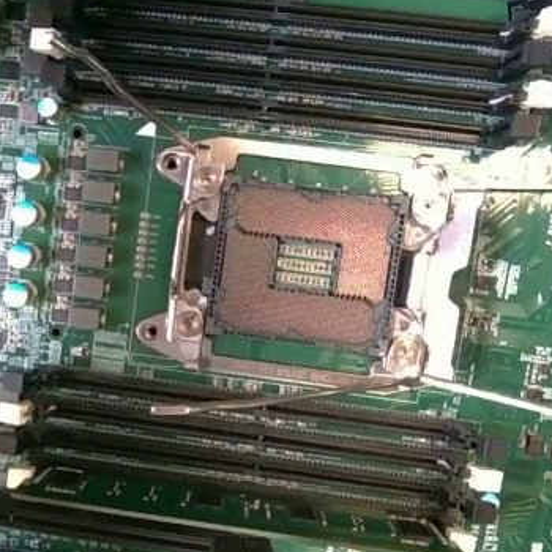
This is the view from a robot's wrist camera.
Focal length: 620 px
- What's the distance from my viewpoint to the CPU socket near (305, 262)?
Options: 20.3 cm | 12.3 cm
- 20.3 cm
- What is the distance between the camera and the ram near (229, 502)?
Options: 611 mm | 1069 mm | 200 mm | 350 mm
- 200 mm
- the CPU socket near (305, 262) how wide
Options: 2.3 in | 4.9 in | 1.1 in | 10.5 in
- 2.3 in
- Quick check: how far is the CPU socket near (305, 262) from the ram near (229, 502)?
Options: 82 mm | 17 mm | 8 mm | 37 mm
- 82 mm
